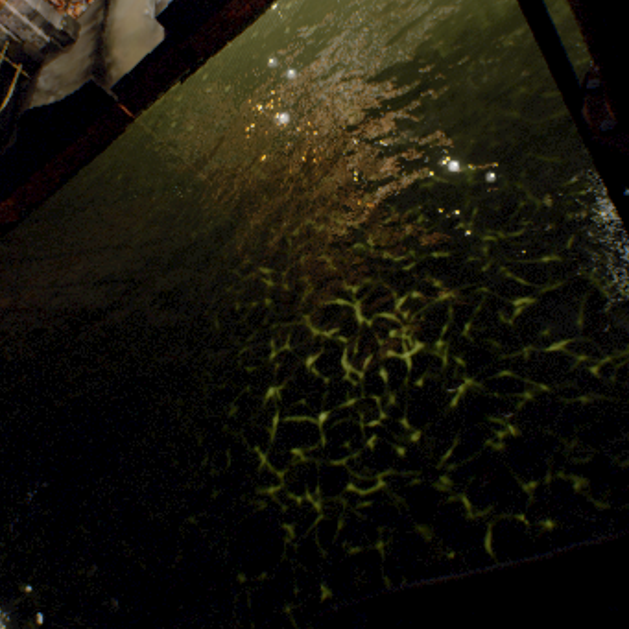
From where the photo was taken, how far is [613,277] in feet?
28.3

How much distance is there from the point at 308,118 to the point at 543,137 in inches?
175

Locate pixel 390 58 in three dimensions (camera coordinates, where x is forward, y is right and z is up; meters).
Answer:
(11.03, 1.45, 4.94)

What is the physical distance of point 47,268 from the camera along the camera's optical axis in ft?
44.8

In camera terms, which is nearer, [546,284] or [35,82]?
[546,284]

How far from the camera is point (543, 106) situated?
10.3 m

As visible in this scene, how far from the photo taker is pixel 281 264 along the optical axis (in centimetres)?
1257

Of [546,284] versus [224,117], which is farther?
[224,117]

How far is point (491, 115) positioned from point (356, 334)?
15.6ft

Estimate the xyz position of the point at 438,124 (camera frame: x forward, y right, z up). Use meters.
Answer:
(11.28, 2.39, 3.71)

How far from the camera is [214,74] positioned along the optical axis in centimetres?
1087

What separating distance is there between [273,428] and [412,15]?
7993mm

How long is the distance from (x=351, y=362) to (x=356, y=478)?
208cm

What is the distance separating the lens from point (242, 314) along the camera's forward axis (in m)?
12.7

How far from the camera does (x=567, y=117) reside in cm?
997

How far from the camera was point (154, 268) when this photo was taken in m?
14.2

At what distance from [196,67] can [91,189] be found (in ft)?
11.8

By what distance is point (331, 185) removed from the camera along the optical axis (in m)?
12.3

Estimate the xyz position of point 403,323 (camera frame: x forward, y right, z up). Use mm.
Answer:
(10413, 1534, -124)

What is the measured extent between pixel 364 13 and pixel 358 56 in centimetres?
80
